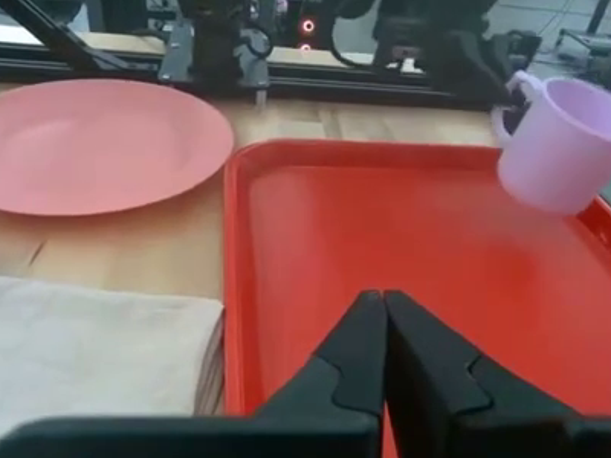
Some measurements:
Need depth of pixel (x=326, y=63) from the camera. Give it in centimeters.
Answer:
68.8 centimeters.
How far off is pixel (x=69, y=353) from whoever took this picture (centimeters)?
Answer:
28.9 centimeters.
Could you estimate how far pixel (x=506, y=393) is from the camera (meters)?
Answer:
0.061 meters.
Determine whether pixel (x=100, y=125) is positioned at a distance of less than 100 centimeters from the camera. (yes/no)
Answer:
Yes.
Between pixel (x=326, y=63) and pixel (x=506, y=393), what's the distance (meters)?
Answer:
0.675 meters.
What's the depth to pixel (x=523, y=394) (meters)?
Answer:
0.061 meters.
